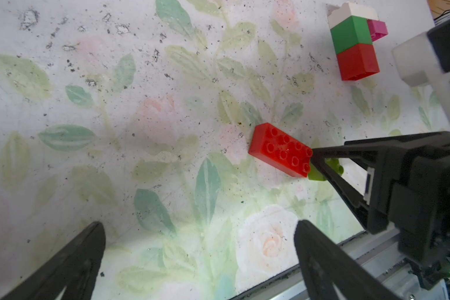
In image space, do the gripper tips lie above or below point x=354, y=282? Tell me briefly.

In the 2D image, the gripper tips are above point x=354, y=282.

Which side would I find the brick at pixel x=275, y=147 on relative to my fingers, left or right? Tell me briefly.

right

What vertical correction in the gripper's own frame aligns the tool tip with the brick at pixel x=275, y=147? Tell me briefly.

It's 2.4 centimeters down in the gripper's frame.

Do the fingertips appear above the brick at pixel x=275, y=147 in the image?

No.

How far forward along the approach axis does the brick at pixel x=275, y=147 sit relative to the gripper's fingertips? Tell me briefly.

I'd say 10.4 centimeters.

